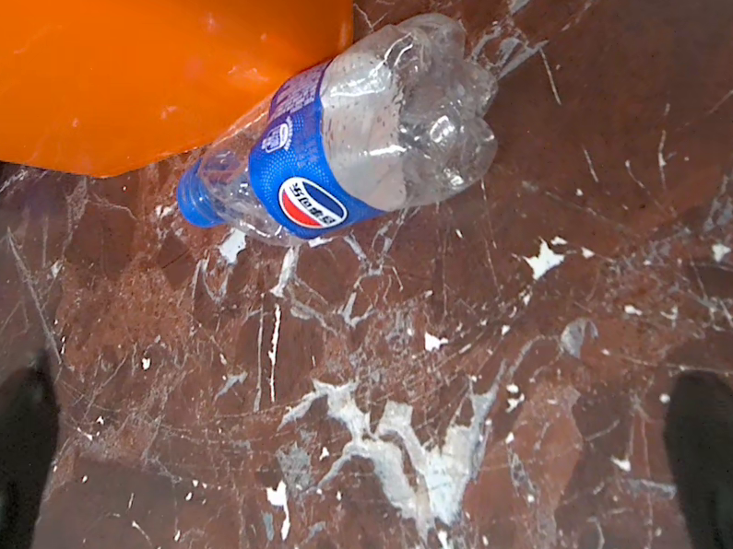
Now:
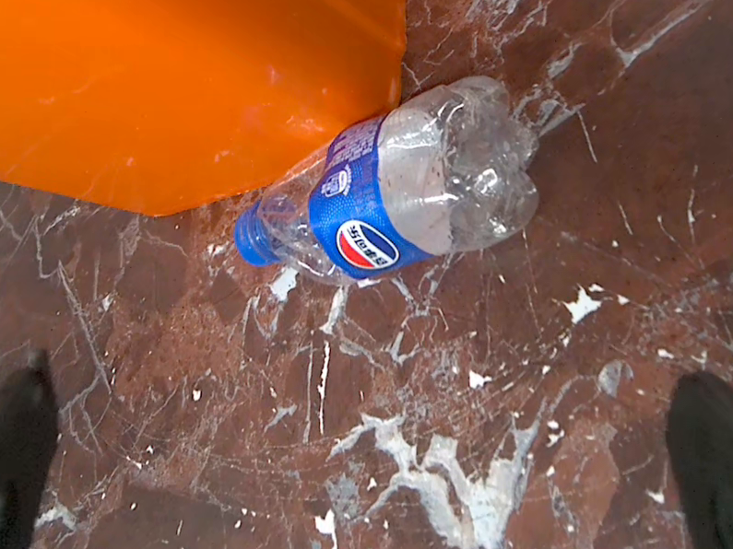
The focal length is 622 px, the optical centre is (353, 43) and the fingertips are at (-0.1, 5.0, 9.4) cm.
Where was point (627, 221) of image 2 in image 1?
[592, 167]
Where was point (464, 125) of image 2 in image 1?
[414, 69]
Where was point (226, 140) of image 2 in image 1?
[171, 95]
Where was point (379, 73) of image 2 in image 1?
[329, 16]
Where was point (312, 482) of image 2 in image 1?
[263, 452]
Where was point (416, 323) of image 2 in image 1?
[369, 284]
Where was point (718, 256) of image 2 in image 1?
[691, 202]
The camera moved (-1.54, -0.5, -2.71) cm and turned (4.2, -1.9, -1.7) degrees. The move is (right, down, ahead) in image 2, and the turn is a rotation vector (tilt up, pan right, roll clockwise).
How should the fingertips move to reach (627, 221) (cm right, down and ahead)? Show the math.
In image 1: (592, 167)
Lens distortion: small
With the camera's turn undone = (592, 167) rotated by (-4.2, 1.9, 1.7) degrees = (616, 225)
Disparity in x = 616 - 627 = -11 px
Pixels from centre = 616 - 353 = 263 px
Depth = (focal length * move right - pixels from centre * move ahead) / disparity = (622 * (-1.54) - 263 * (-2.71)) / (-11) = (-957.88 - (-712.73)) / (-11) = -245.15 / (-11) = 22.3 cm
Right of the camera: about 9.9 cm
Down from the camera: about 6.0 cm
From the fingertips = (right, down, depth) - fingertips = (9.9, 6.0, 22.3) - (-0.1, 5.0, 9.4) = (10.0, 1.0, 12.9) cm
Between the fingers? no
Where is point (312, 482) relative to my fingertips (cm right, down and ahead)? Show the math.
In image 1: (263, 452)
Lens distortion: small
With the camera's turn undone = (263, 452) rotated by (-4.2, 1.9, 1.7) degrees = (266, 516)
Disparity in x = 266 - 312 = -46 px
Pixels from centre = 266 - 353 = -87 px
Depth = (focal length * move right - pixels from centre * move ahead) / disparity = (622 * (-1.54) - (-87) * (-2.71)) / (-46) = (-957.88 - 235.77) / (-46) = -1193.65 / (-46) = 25.9 cm
Right of the camera: about -1.7 cm
Down from the camera: about 17.1 cm
From the fingertips = (right, down, depth) - fingertips = (-1.7, 17.1, 25.9) - (-0.1, 5.0, 9.4) = (-1.6, 12.1, 16.5) cm
Between the fingers? no
